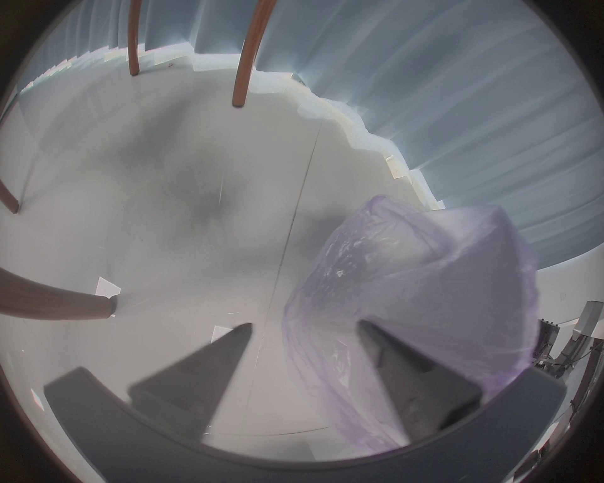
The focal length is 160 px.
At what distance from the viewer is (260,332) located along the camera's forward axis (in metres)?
0.200

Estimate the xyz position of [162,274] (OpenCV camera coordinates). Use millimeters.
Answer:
(-173, 40, 162)

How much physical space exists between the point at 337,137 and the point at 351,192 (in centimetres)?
17.3

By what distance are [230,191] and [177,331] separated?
206 millimetres

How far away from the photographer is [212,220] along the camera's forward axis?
0.206m

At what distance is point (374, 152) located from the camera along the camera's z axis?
0.453m

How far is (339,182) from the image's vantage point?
1.100 feet

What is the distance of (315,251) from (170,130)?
33.2 cm

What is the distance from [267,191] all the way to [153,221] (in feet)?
0.571

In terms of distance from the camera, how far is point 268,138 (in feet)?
0.924

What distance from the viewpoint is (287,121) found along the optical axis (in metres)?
0.319

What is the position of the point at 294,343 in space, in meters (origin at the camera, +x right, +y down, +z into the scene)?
(-0.011, 0.147, 0.214)

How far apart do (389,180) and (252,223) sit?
43.7cm

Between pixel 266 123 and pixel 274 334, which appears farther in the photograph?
pixel 266 123

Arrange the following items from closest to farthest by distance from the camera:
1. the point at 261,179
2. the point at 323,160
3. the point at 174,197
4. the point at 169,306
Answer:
the point at 169,306, the point at 174,197, the point at 261,179, the point at 323,160

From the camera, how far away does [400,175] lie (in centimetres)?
50.1

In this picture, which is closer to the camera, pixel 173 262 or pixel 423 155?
pixel 173 262

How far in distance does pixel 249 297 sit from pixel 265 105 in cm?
40.3

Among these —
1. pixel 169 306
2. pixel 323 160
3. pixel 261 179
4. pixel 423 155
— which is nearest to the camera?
pixel 169 306

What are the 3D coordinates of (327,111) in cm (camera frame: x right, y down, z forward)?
(7.9, -39.3, 40.6)

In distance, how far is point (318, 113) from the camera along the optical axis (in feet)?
1.253

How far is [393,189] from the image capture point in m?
0.446

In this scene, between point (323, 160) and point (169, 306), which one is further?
point (323, 160)
